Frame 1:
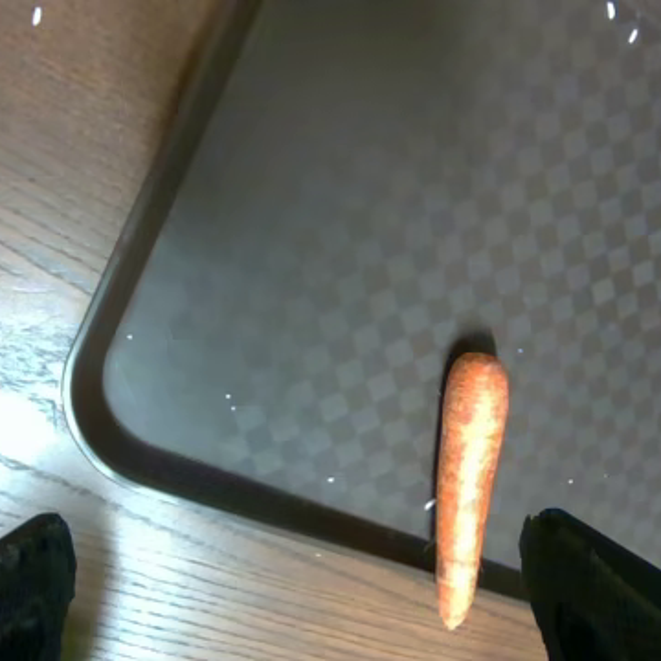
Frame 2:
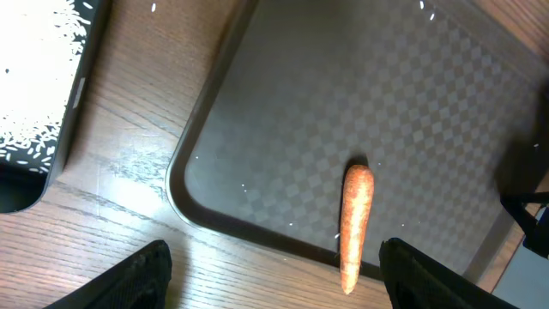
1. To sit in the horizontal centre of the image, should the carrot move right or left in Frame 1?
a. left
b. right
a
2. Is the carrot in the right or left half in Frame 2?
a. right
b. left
a
